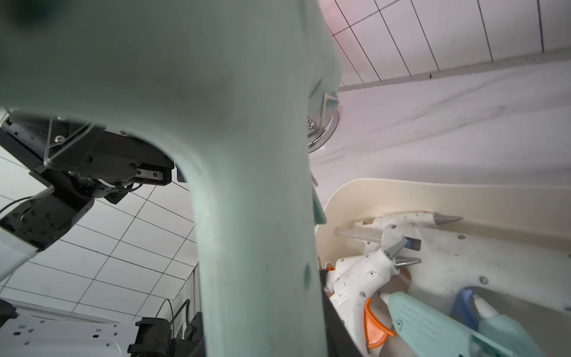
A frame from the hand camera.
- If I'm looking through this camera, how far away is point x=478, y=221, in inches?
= 8.4
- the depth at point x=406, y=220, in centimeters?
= 25.9
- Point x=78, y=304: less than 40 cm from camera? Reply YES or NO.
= NO.
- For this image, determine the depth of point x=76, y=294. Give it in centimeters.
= 62.4
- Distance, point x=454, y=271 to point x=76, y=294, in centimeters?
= 94.7
